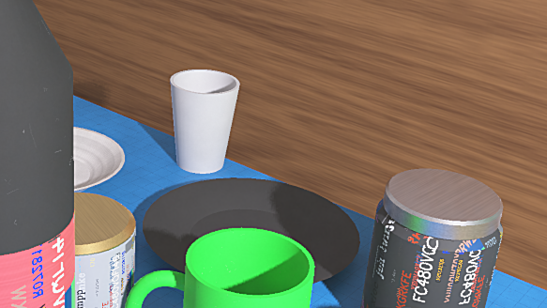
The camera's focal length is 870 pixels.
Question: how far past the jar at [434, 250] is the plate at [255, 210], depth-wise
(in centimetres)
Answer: 21.0

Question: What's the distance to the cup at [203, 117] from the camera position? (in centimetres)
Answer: 81.7

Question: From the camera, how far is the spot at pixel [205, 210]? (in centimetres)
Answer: 77.1

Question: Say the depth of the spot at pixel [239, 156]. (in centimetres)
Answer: 127.2

